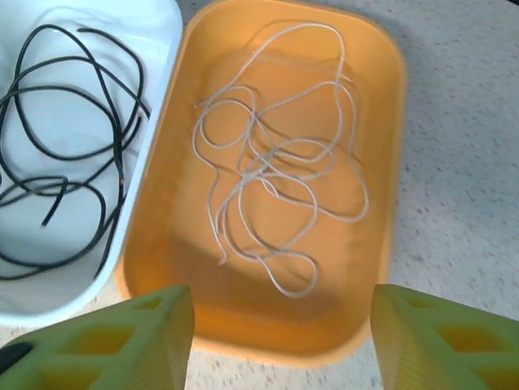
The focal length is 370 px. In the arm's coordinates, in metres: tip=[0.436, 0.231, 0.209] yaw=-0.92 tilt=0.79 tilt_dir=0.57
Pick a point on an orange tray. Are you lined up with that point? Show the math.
Orange tray: at (389, 173)
Where the gripper would land if it went straight down: (261, 296)
Offset right in the picture ≈ 0.082 m
Offset up in the picture ≈ 0.077 m
Picture right, in the arm's axes = (cos(yaw), sin(yaw)) = (cos(-0.92), sin(-0.92)) = (0.606, -0.796)
Picture up, in the arm's axes = (-sin(yaw), cos(yaw)) = (0.796, 0.606)
Move = offset right · picture right + offset up · picture up = 0.082 · (0.606, -0.796) + 0.077 · (0.796, 0.606) = (0.111, -0.019) m
New position = tip + move = (0.436, 0.231) + (0.111, -0.019) = (0.547, 0.212) m
Distance to move = √(0.111² + (-0.019)²) = 0.113 m
Lined up (within 0.02 m)? 0.113 ≥ 0.02, so no
